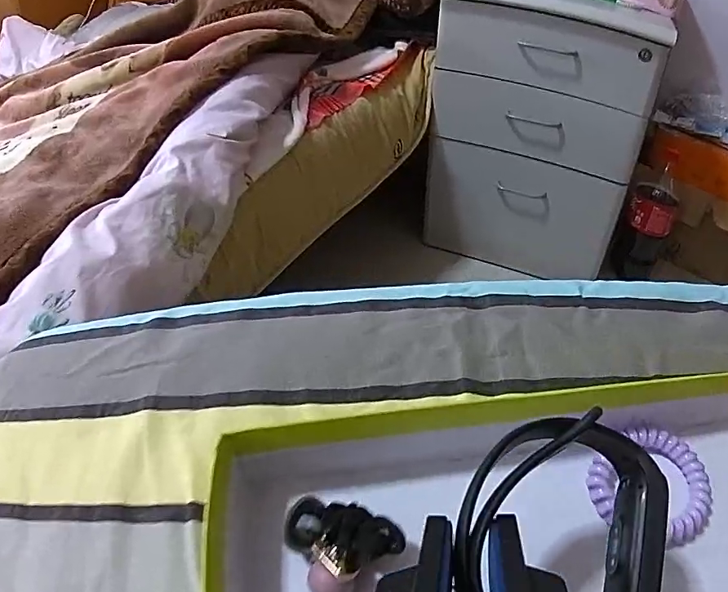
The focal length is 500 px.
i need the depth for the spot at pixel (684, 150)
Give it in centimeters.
89 centimeters from the camera.

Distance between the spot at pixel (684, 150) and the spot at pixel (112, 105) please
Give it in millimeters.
I get 1078 millimeters.

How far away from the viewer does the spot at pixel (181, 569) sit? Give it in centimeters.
It's about 15 centimeters away.

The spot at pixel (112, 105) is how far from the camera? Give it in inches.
27 inches from the camera.

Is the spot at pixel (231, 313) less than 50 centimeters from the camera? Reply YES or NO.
YES.

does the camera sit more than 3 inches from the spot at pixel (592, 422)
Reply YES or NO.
YES.

